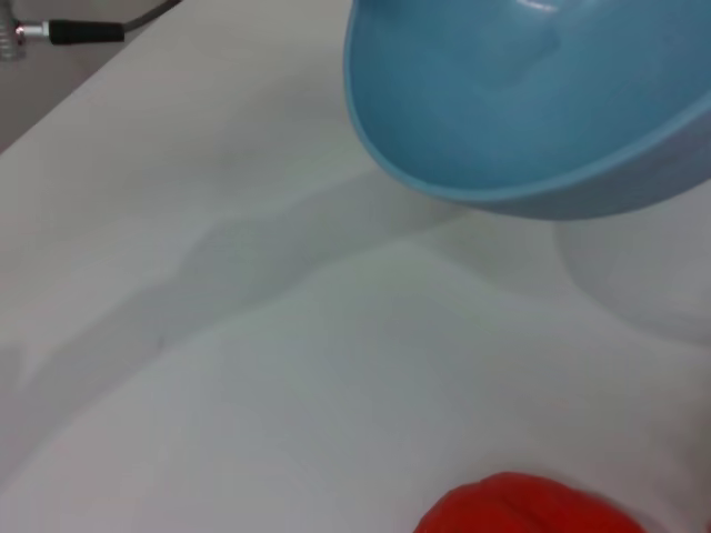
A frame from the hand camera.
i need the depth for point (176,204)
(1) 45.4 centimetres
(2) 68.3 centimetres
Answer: (1)
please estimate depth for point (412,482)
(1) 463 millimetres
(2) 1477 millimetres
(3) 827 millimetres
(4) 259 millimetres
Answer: (4)
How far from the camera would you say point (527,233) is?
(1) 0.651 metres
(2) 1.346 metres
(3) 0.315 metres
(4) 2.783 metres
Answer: (3)
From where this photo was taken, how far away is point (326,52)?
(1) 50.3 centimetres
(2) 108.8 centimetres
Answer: (1)
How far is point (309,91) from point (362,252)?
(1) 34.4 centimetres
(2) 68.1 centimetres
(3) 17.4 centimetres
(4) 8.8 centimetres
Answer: (3)
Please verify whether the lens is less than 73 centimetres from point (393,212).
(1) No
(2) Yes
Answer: (2)
